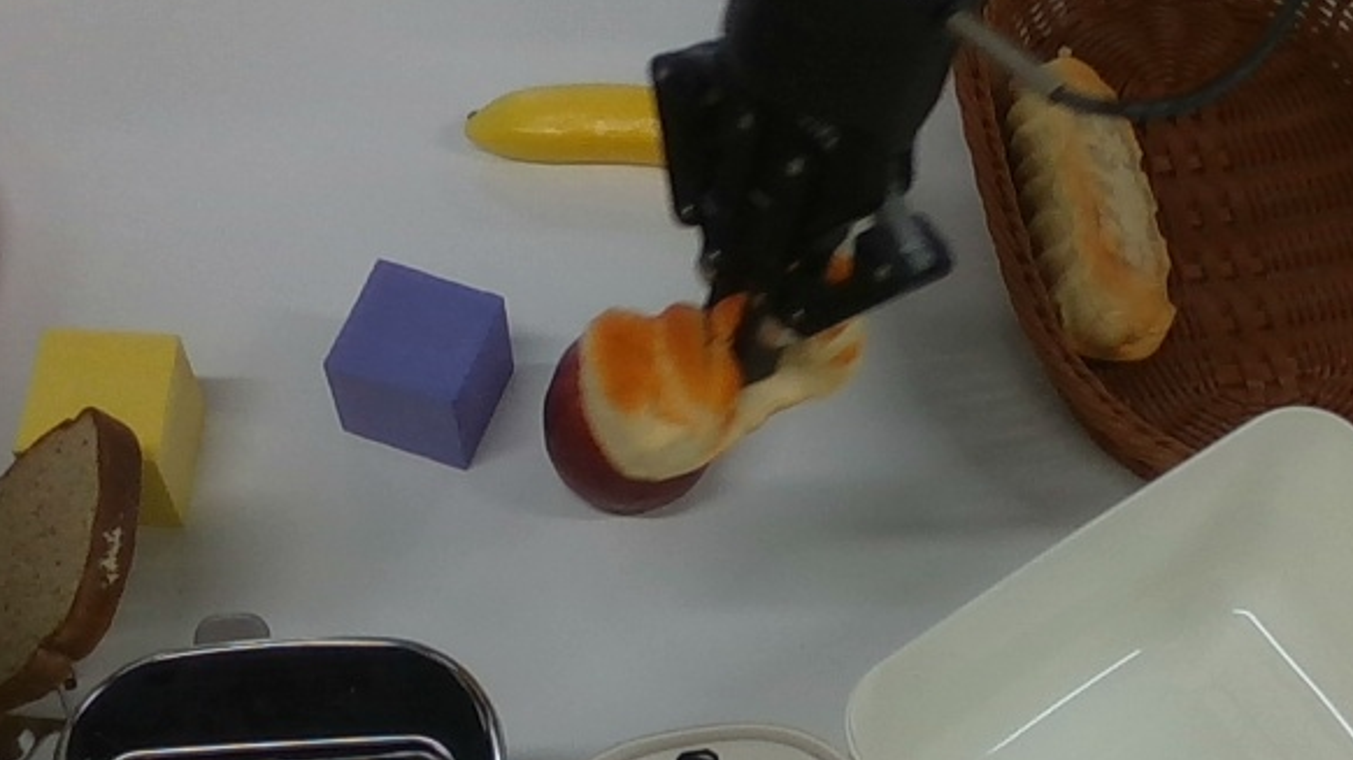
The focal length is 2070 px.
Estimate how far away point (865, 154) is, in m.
0.66
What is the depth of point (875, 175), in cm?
65.7
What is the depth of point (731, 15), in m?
0.65
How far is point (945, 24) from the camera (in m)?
0.63
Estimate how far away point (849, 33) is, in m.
0.62
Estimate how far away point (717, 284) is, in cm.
73.3
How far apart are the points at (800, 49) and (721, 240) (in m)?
0.10
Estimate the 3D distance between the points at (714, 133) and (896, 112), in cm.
9.7
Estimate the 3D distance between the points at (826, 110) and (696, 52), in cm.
9.0
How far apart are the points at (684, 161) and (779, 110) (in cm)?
5.4
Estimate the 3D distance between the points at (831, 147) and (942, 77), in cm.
4.2
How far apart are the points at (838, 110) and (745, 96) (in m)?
0.06
